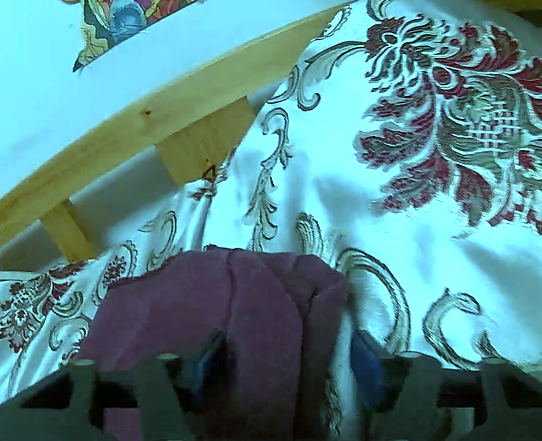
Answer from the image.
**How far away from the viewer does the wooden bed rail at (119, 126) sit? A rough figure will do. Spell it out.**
Forty-one centimetres

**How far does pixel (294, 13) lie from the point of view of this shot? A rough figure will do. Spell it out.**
Forty-four centimetres

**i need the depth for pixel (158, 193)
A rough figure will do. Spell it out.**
Forty-six centimetres

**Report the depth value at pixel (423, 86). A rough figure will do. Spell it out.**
Twenty-two centimetres

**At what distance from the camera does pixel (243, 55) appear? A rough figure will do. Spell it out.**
Thirty-nine centimetres

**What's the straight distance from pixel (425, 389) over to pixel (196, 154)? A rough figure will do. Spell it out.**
Forty centimetres

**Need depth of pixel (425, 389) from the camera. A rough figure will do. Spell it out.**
Seven centimetres

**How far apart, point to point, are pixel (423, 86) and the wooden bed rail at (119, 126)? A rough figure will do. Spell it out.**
Thirty-three centimetres

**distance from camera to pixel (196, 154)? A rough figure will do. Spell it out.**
Forty-three centimetres

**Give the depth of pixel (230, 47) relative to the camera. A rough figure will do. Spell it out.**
Forty-five centimetres

